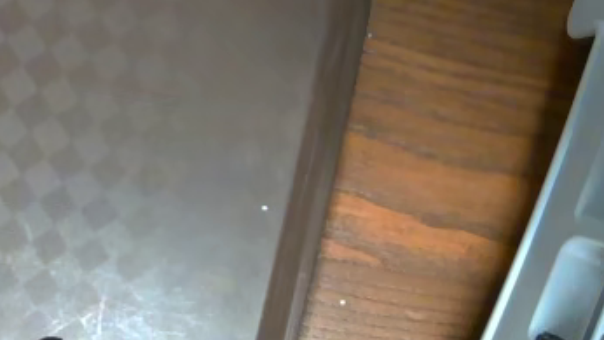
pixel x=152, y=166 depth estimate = 22.9 cm
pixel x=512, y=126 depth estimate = 23.3 cm
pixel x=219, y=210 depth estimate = 23.0 cm
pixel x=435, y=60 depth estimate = 23.3 cm
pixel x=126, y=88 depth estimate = 22.9 cm
